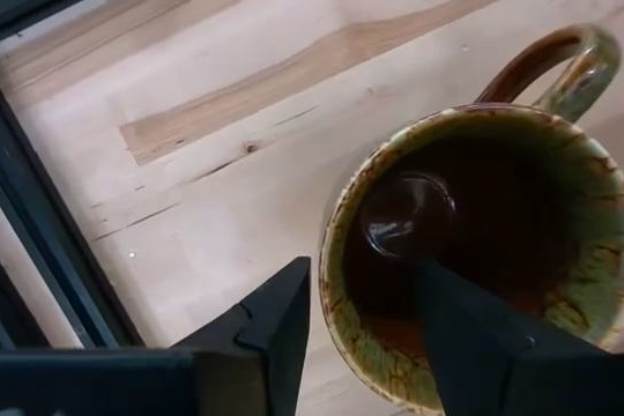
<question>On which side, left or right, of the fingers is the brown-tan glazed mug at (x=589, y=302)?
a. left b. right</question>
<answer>b</answer>
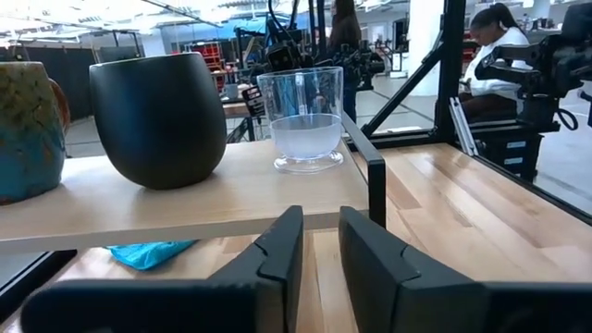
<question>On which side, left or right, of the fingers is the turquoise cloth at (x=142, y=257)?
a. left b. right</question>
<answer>a</answer>
